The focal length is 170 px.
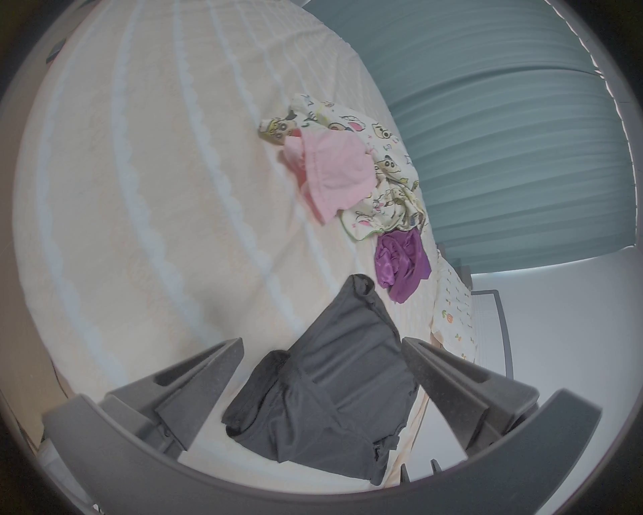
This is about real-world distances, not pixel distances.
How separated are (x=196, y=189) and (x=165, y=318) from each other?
108 mm

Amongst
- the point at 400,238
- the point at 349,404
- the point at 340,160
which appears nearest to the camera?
the point at 340,160

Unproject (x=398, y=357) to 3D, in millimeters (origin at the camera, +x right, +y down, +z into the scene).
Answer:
(195, 252, 379)

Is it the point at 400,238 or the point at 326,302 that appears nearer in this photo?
the point at 326,302

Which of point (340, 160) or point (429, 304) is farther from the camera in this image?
point (429, 304)

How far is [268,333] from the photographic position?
164mm

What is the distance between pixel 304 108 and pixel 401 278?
34.8cm

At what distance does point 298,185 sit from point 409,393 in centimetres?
67.2

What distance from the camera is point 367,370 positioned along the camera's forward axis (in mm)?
274

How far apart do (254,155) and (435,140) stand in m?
1.490

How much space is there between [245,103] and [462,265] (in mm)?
1903

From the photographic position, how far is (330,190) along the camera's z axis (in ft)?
0.714

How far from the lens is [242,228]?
0.514 feet

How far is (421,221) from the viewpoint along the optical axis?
0.336 m

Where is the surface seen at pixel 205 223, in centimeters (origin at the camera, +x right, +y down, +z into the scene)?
(-9.9, -3.0, 13.1)

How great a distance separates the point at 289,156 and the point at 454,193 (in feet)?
4.978

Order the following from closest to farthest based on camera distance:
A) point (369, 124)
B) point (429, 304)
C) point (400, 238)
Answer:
point (369, 124), point (400, 238), point (429, 304)

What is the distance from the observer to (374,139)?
266 millimetres

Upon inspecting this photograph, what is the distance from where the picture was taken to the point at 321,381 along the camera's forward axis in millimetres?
191

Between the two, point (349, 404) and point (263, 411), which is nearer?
point (263, 411)

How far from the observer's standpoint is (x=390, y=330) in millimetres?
349

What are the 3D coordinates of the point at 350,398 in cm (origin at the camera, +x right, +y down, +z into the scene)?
(4.8, 22.7, 23.2)

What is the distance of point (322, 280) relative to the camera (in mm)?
227
